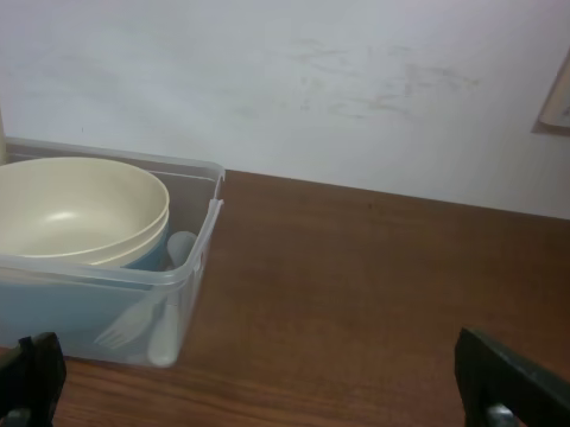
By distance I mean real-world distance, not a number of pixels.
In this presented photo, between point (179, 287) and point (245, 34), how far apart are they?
0.428 meters

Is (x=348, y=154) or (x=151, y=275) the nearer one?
(x=151, y=275)

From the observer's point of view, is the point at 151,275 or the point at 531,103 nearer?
the point at 151,275

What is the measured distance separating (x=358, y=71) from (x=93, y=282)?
46.7 centimetres

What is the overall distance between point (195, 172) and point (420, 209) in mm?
373

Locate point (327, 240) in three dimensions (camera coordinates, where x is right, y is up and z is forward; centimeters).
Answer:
(5.1, -3.3, 48.4)

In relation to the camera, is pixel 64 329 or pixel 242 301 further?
pixel 242 301

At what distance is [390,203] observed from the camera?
609 millimetres

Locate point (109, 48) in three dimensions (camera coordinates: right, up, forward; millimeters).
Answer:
(-264, 250, 556)

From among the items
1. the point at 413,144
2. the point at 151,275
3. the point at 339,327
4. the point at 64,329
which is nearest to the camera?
the point at 151,275

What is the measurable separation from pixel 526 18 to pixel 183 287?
1.789ft

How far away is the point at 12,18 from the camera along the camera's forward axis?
53.9 cm

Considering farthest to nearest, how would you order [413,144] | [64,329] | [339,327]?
[413,144]
[339,327]
[64,329]

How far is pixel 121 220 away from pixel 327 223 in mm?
265

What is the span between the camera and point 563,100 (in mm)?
546

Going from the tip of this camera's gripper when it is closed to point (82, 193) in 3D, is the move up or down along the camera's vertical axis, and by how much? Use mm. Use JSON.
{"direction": "up", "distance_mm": 54}

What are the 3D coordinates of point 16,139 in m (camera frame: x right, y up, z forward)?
(-0.466, 0.129, 0.623)

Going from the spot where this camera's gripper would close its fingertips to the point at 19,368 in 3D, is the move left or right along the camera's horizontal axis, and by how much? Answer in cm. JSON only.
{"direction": "left", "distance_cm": 4.5}

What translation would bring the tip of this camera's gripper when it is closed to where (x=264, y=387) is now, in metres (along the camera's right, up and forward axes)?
(-0.007, -0.094, 0.190)

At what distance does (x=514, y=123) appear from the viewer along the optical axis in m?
0.580

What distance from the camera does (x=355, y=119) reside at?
0.591m

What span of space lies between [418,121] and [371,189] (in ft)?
0.413

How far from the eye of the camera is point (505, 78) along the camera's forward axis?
55.1 centimetres

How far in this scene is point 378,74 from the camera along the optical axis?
1.831ft

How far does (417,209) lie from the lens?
60.5 centimetres

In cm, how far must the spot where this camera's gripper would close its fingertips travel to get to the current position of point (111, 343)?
21.1

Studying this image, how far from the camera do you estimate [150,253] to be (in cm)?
30.1
